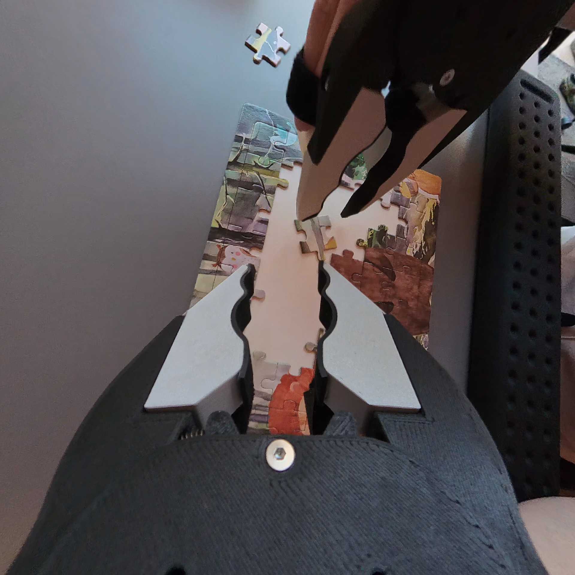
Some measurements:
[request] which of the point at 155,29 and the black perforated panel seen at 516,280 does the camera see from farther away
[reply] black perforated panel seen at 516,280
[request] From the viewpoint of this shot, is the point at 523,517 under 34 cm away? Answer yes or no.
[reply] yes
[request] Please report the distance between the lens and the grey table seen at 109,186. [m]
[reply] 0.180
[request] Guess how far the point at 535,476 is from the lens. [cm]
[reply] 21.3
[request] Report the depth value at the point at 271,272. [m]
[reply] 0.202
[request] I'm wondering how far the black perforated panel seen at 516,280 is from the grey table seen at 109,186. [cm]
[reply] 37.4
